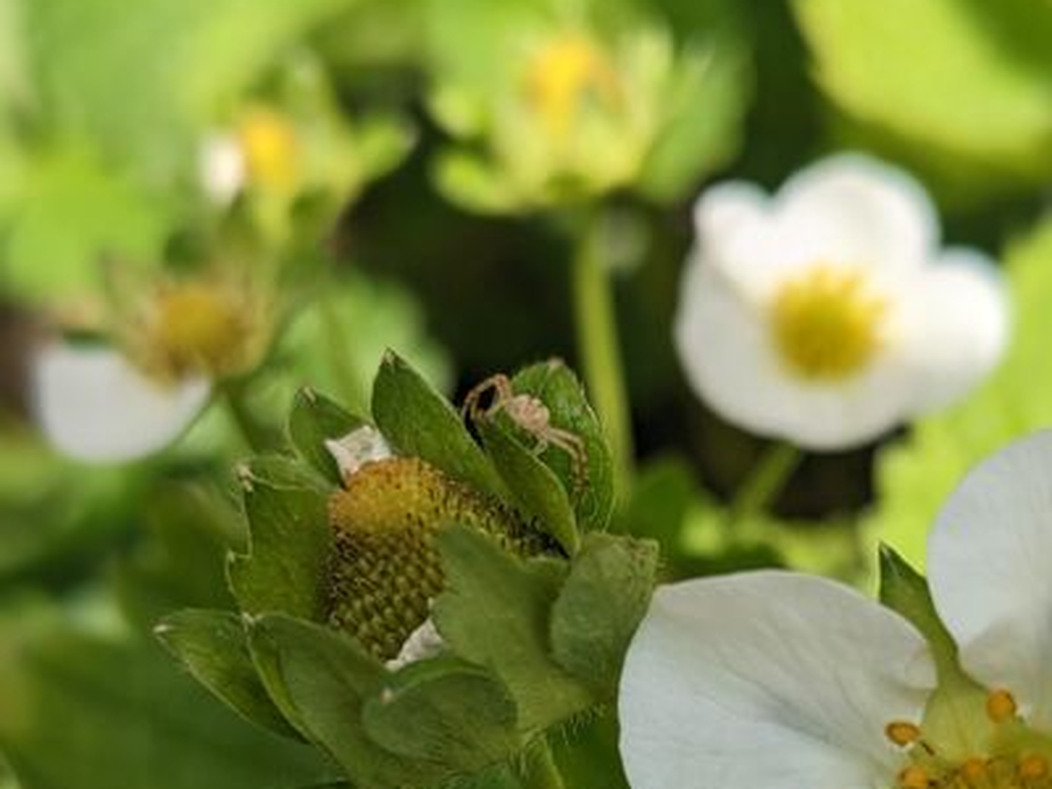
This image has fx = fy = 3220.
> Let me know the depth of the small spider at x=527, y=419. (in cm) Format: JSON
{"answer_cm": 11.4}
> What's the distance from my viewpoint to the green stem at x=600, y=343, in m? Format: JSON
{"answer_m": 0.175}
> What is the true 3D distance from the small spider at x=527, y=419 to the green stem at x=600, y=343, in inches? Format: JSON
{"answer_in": 2.5}
